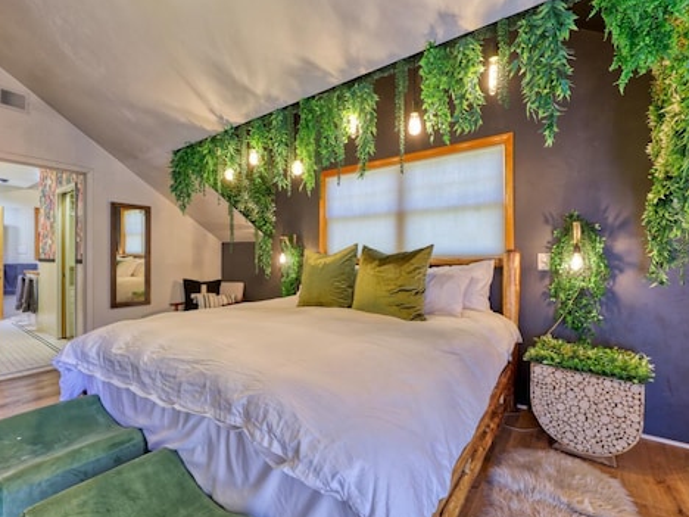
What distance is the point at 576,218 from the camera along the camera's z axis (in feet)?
7.94

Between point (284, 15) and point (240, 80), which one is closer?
point (284, 15)

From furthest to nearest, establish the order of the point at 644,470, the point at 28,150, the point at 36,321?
the point at 36,321
the point at 28,150
the point at 644,470

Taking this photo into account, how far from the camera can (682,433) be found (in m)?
2.20

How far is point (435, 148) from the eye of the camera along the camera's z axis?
3065mm

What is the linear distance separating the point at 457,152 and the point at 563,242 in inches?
43.6

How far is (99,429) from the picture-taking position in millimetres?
1593

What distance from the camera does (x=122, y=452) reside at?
143cm

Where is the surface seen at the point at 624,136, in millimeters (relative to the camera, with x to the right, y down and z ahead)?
(1850, -804, 2322)

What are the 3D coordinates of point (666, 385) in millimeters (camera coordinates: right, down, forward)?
(2055, 811, 2236)

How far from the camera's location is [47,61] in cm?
300

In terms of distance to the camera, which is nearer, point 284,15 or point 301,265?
point 284,15

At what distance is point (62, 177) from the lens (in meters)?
4.97

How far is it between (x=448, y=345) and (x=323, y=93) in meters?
2.14

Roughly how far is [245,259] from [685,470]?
453 centimetres

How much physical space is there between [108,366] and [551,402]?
2446 mm

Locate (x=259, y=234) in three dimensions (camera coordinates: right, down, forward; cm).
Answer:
(-105, -29, 431)

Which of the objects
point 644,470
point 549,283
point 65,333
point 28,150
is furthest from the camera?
point 65,333

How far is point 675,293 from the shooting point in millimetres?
2211

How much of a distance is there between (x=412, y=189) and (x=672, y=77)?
5.96 feet

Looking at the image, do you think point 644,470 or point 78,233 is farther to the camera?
point 78,233

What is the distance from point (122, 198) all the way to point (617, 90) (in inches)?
192

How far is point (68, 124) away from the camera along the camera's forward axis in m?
3.74
